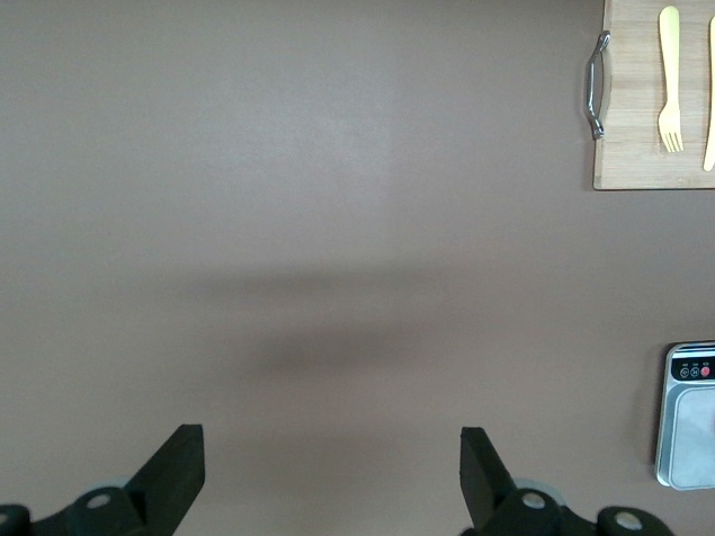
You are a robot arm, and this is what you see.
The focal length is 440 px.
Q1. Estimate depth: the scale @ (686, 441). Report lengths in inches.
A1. about 22.0 in

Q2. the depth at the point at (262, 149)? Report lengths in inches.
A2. about 19.0 in

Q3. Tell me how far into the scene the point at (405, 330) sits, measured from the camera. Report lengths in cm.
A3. about 53.1 cm

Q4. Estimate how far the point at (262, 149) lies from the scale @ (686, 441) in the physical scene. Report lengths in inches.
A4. about 25.5 in

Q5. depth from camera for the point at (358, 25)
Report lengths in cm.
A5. about 47.1 cm

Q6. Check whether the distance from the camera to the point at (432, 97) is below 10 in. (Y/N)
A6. N

